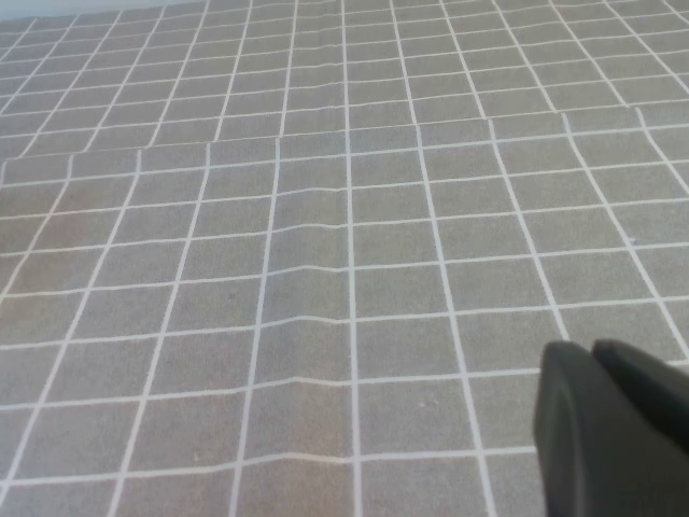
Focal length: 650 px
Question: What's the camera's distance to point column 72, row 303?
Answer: 0.357 meters.

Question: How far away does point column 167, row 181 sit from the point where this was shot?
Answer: 0.443 meters.

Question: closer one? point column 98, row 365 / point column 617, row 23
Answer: Point column 98, row 365.

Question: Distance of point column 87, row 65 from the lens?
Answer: 0.612 meters.

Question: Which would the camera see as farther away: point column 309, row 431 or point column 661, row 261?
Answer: Point column 661, row 261.

